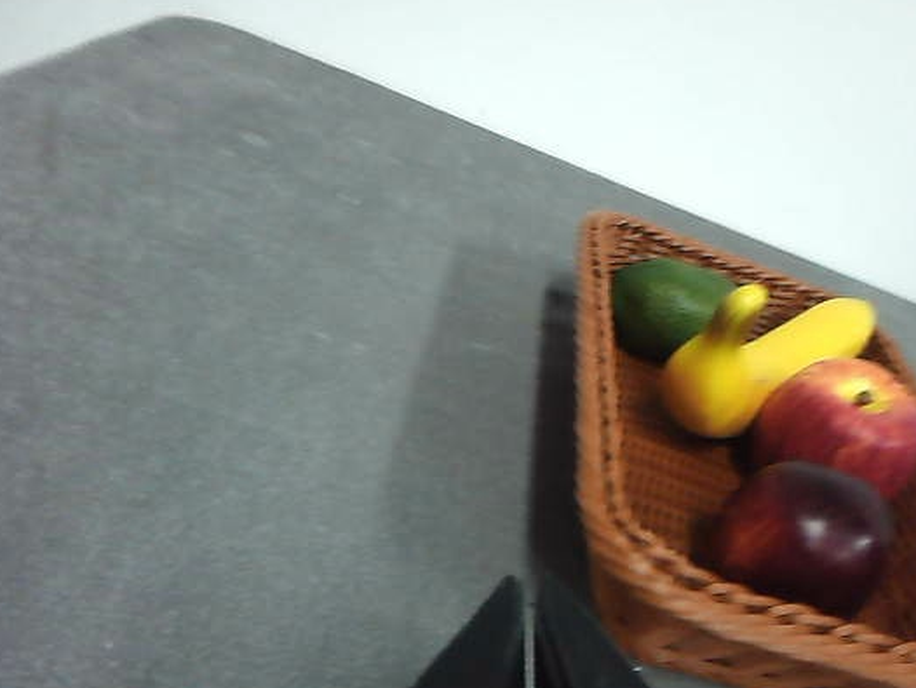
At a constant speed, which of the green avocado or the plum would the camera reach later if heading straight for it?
the green avocado
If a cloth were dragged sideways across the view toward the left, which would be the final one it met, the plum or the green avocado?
the green avocado
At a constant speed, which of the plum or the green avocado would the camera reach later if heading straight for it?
the green avocado
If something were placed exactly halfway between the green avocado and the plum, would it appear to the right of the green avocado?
yes
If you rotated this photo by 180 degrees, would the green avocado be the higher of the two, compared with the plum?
no
